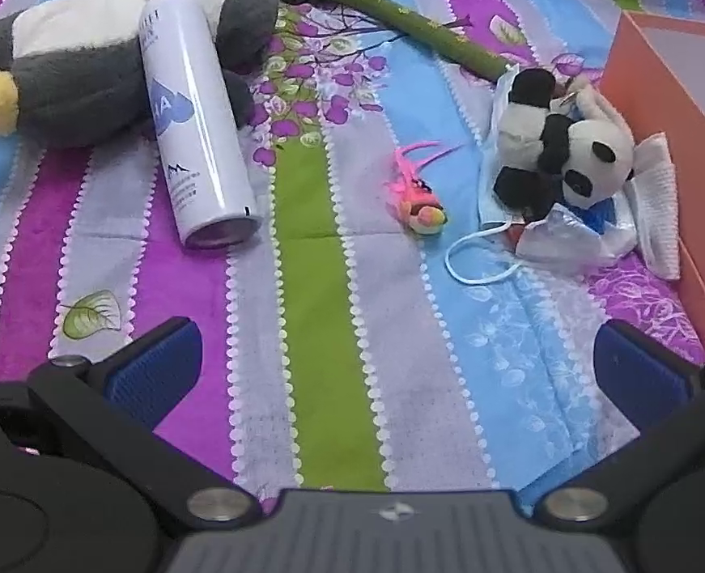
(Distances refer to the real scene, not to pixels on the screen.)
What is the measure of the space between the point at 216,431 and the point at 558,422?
0.200 meters

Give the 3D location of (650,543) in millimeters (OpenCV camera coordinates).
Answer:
(29, 27, 52)

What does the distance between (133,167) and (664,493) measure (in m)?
0.476

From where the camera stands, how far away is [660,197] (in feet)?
1.357

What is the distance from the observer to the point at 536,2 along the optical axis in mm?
677

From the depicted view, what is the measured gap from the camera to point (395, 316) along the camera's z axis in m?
0.398

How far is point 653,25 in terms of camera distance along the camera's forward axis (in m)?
0.475

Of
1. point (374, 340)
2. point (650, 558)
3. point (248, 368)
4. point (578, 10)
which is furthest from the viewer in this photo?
point (578, 10)

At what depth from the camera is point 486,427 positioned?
34.8cm

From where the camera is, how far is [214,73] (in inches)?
16.78

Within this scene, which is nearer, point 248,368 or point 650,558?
point 650,558

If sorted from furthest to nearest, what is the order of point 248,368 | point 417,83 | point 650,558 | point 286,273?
point 417,83 → point 286,273 → point 248,368 → point 650,558

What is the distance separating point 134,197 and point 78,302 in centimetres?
10.4

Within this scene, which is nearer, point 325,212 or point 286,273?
point 286,273

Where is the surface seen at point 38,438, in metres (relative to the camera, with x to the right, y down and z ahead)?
(-0.050, 0.026, 0.087)

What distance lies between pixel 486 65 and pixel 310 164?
22.0 cm

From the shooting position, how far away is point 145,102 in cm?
45.7

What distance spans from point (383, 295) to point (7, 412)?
333 millimetres

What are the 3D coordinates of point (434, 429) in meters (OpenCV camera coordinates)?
(0.046, 0.084, 0.347)

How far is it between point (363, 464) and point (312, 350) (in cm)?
8.1

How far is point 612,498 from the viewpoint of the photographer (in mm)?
61

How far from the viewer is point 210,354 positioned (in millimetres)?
364

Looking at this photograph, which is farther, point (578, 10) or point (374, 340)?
point (578, 10)
